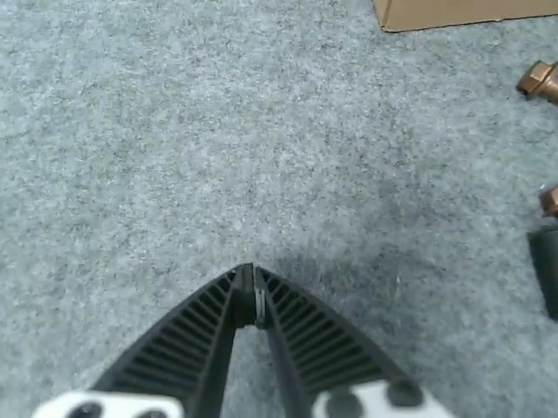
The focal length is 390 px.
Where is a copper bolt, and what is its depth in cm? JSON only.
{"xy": [539, 82], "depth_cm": 19.2}
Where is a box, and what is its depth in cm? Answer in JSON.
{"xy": [398, 15], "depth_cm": 21.2}
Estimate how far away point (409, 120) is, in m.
0.198
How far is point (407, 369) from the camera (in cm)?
15.2
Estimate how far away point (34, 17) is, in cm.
23.0
